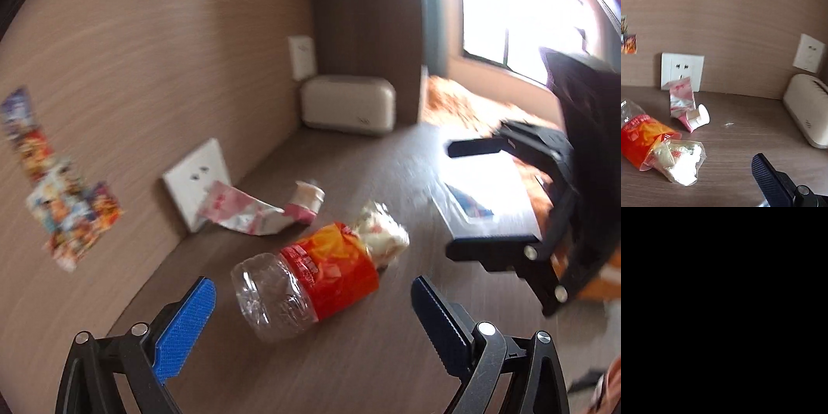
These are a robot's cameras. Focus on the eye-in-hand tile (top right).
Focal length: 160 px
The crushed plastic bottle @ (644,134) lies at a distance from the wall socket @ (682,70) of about 18.4 centimeters.
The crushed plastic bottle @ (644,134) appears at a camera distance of 17.2 centimeters.
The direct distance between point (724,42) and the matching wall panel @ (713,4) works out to 8.2 centimeters.
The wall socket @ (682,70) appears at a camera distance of 32.3 centimeters.
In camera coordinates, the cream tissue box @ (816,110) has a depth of 29.2 centimeters.
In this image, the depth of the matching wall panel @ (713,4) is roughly 26.7 centimeters.
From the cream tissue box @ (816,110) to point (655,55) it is 34.4 centimeters.
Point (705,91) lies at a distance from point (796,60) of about 23.7 centimeters.
